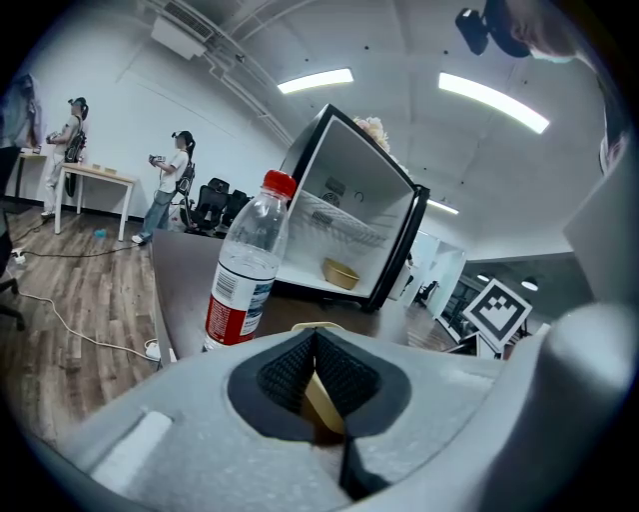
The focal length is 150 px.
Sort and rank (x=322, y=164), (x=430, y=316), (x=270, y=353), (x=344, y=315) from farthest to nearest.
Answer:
(x=430, y=316), (x=322, y=164), (x=344, y=315), (x=270, y=353)

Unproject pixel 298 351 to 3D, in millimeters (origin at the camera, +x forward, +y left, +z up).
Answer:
(84, 11, -60)

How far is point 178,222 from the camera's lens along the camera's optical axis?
2.159 metres

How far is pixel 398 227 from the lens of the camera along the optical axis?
488 mm

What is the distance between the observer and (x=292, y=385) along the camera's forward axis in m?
0.075

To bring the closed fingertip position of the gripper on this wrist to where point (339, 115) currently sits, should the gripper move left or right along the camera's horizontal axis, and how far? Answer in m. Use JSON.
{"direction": "right", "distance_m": 0.050}

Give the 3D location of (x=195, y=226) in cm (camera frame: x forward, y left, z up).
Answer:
(217.5, 208.0, 47.2)

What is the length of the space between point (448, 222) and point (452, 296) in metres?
2.359

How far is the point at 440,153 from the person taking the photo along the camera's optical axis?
8.039ft

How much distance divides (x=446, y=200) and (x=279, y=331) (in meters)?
5.438

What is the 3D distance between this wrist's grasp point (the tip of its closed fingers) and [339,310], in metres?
0.356

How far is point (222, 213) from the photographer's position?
103.77 inches

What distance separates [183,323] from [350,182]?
65.6 cm

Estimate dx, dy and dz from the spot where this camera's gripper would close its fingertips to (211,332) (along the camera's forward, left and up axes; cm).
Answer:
(2.7, 12.4, -3.4)

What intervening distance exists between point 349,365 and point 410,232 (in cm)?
52.3

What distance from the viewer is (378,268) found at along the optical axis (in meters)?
0.514

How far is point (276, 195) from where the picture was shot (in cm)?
13.8

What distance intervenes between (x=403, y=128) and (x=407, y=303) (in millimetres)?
4624

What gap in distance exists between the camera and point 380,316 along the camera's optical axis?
51.6 centimetres

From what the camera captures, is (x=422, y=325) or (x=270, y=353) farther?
(x=422, y=325)

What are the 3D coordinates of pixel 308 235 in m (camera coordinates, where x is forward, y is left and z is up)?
(0.583, 0.032, 0.072)

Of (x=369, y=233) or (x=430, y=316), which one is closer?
(x=369, y=233)

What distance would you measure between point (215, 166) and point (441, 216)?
6.048 metres

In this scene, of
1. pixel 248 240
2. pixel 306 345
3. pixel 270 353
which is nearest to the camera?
pixel 270 353

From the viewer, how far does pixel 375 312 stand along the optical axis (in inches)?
21.08

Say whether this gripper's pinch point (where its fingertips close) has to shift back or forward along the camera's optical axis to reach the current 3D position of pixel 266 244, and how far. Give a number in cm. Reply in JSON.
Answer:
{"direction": "forward", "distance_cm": 2.5}

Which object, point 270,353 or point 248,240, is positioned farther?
point 248,240
